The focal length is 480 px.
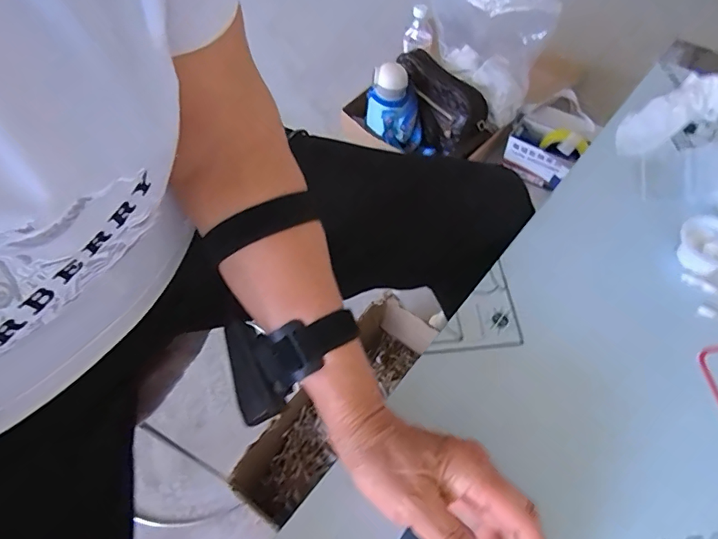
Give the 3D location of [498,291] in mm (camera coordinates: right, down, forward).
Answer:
(123, 19, 415)

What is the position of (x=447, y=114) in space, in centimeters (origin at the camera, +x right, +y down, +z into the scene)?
(19.3, -33.5, 102.4)

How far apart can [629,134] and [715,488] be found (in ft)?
1.16

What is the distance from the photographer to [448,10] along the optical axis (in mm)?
1011

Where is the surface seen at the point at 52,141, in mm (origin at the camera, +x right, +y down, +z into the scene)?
(-110, -46, 178)

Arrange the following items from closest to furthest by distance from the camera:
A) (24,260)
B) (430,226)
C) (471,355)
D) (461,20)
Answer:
(24,260) < (471,355) < (430,226) < (461,20)

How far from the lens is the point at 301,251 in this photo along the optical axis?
0.31 meters

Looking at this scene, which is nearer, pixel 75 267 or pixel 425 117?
pixel 75 267

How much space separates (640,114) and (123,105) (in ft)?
1.67

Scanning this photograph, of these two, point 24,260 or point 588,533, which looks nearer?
point 24,260

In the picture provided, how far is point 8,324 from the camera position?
20.4 cm

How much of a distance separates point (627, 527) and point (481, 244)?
0.34 metres

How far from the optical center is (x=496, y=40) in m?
0.96

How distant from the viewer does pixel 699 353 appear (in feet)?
1.23

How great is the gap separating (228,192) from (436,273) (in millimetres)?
409

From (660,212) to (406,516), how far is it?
0.37 meters

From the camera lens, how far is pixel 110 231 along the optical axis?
221mm

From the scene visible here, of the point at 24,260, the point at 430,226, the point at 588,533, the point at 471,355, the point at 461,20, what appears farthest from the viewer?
the point at 461,20

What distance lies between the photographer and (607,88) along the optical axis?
3.784 feet

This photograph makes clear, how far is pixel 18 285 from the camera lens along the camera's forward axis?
19.9cm

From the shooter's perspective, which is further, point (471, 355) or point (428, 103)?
point (428, 103)

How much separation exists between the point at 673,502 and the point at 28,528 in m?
0.41

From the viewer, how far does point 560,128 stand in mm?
988
